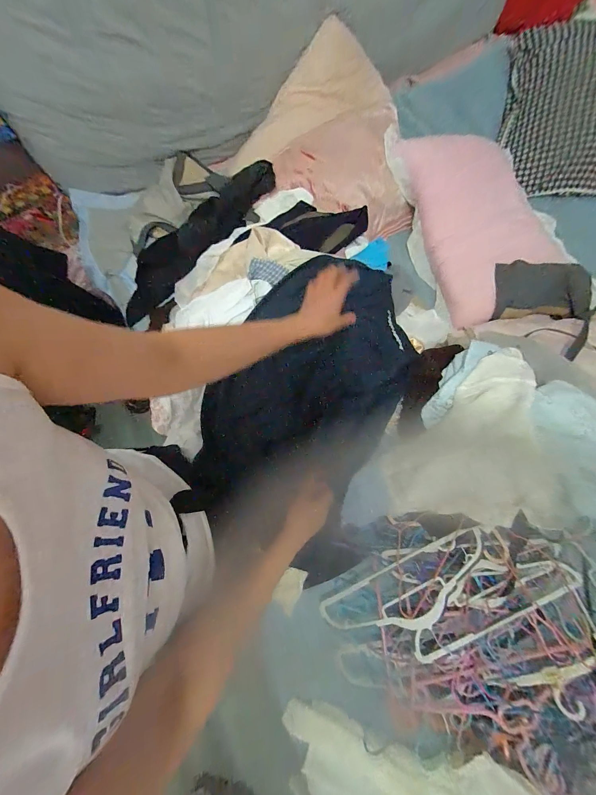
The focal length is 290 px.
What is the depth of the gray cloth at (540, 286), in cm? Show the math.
Endpoints: (495, 289), (591, 289)
True size ≈ 27.2 cm
Apparent size = 591 - 495 = 96 px
Distance from the camera = focal length × true size / apparent size = 290 × 27.2 / 96 = 82.2 cm
